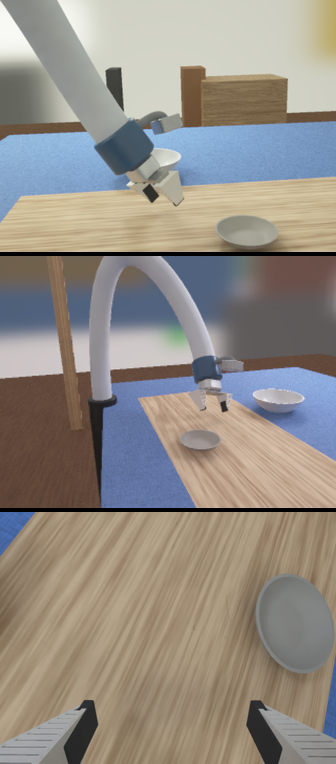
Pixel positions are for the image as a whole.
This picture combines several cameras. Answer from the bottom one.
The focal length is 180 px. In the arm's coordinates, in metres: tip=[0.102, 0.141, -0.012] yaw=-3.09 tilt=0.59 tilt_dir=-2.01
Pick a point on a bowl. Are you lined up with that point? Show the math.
Bowl: at (294, 623)
Spot straight below the gripper: (158, 702)
Offset right in the image ≈ 0.129 m
Offset up in the image ≈ 0.064 m
Image right, in the arm's axes = (cos(yaw), sin(yaw)) = (cos(-3.09), sin(-3.09)) = (-0.999, -0.052)
Image up, in the arm's axes = (-sin(yaw), cos(yaw)) = (0.052, -0.999)
Move = offset right × image right + offset up × image up = 0.129 × (-0.999, -0.052) + 0.064 × (0.052, -0.999) = (-0.126, -0.071) m
Target = tip + move = (0.102, 0.141) + (-0.126, -0.071) = (-0.024, 0.070) m
Distance to move = √((-0.126)² + (-0.071)²) = 0.145 m
Lined up (within 0.02 m)? 0.145 ≥ 0.02, so no
